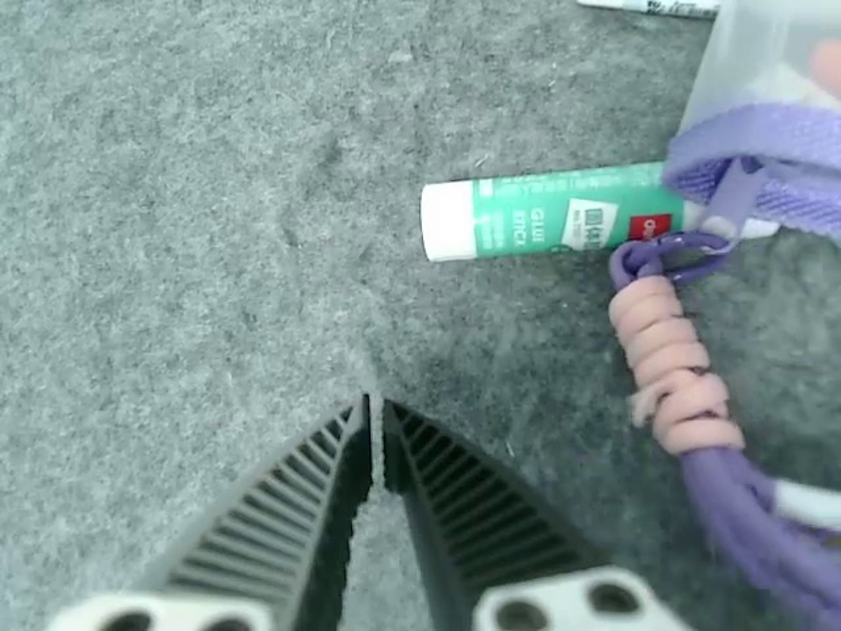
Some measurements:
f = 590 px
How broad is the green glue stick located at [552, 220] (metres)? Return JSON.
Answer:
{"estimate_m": 0.019}
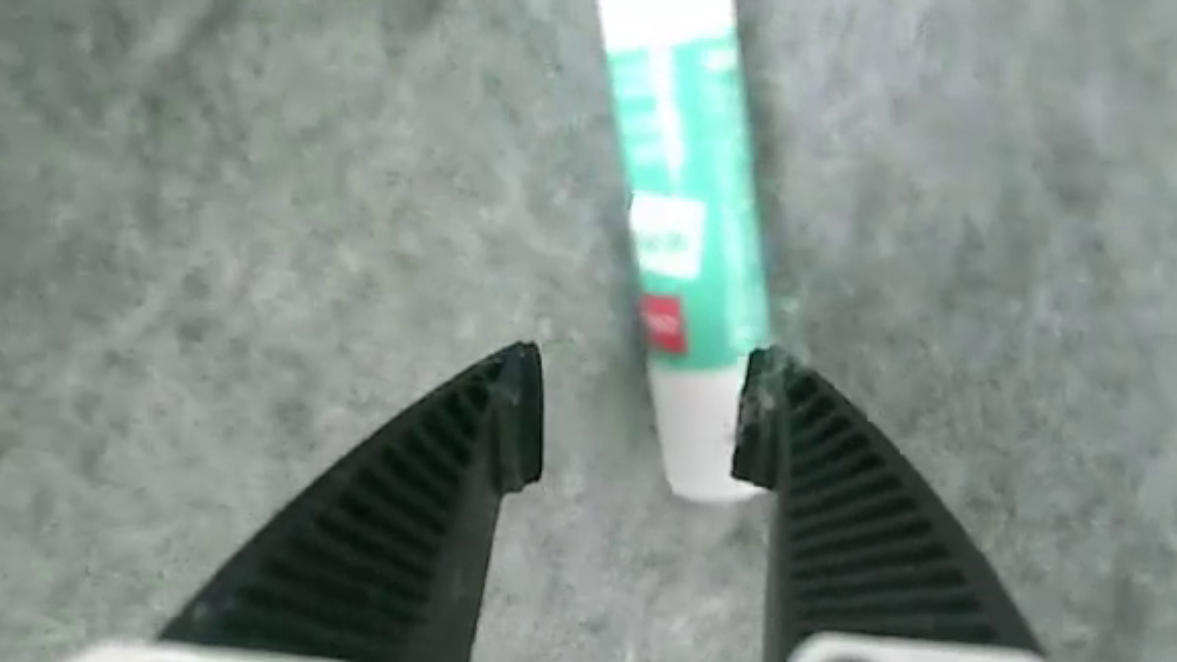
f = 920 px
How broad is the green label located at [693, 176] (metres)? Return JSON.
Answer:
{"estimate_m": 0.019}
